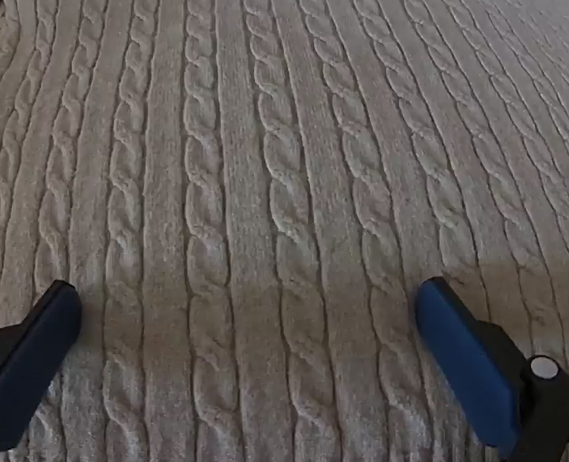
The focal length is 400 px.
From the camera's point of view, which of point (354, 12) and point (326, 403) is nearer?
point (326, 403)

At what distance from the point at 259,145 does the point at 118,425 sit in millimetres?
101

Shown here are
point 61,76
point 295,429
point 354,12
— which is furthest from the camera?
point 354,12

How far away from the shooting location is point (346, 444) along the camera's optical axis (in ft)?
0.327

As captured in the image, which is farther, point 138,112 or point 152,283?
point 138,112

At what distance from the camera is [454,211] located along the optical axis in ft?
0.438

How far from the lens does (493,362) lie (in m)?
0.076

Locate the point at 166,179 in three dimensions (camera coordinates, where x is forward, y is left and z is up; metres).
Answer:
(0.128, 0.039, 0.017)

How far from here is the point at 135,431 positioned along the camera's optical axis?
9.6 centimetres

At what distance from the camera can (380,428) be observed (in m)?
0.102

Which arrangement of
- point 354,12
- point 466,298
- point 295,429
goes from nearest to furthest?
point 295,429 → point 466,298 → point 354,12

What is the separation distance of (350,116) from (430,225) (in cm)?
5.1

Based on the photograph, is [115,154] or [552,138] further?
[552,138]

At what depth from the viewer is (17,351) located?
0.240ft

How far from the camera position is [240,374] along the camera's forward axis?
106 millimetres

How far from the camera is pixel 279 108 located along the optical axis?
0.480 ft

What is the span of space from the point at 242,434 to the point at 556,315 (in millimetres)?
112

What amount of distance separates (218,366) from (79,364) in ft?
0.133

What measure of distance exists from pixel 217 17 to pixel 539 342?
19.1 centimetres

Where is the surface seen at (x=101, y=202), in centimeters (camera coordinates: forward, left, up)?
(12.2, 6.0, 0.8)

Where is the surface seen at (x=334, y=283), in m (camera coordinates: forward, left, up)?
(0.119, -0.015, -0.016)

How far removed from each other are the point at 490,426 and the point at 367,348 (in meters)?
0.046

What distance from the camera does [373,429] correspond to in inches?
4.00
